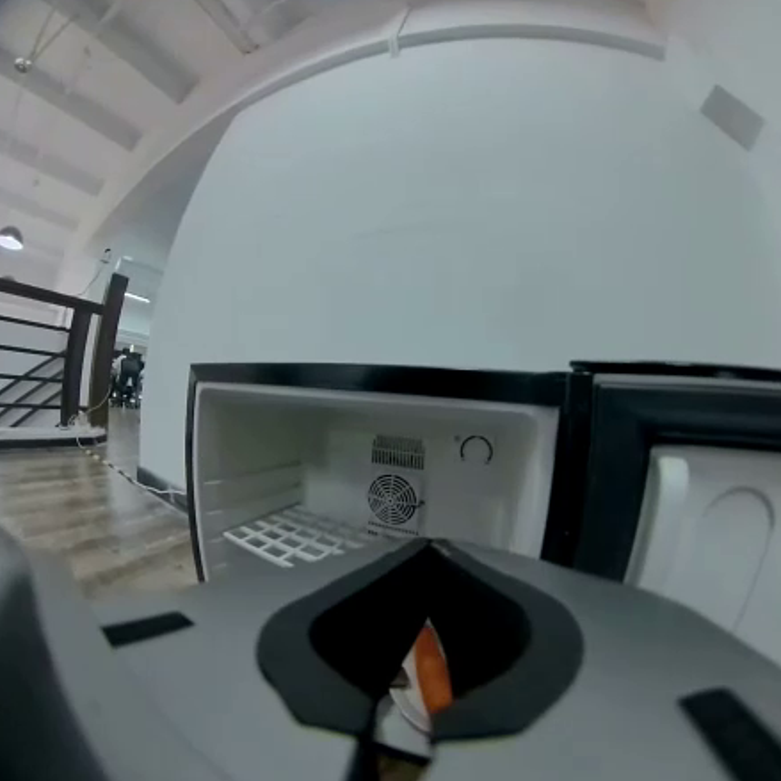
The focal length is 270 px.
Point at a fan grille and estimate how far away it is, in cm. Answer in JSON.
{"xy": [392, 500], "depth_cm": 40.9}
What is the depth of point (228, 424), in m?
0.293
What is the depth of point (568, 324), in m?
0.497
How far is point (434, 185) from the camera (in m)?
0.578
